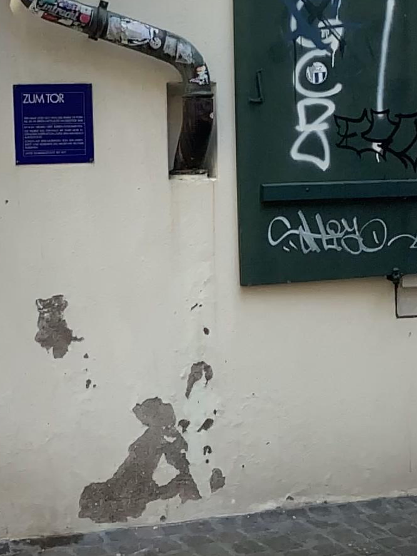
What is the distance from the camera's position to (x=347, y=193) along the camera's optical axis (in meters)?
3.77

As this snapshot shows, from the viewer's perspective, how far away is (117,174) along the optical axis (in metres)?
3.55

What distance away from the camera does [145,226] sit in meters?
3.60

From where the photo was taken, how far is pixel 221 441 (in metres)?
3.79

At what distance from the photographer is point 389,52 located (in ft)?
12.3

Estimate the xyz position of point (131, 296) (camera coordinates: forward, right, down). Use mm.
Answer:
(3610, -277, 67)

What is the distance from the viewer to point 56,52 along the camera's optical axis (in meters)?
3.42

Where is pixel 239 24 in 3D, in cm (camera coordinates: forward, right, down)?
(358, 11, -92)

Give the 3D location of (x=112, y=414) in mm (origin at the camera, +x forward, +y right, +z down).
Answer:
(3633, -345, 487)

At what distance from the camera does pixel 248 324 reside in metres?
3.77

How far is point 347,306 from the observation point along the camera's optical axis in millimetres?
3895

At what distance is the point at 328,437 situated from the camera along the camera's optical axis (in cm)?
395
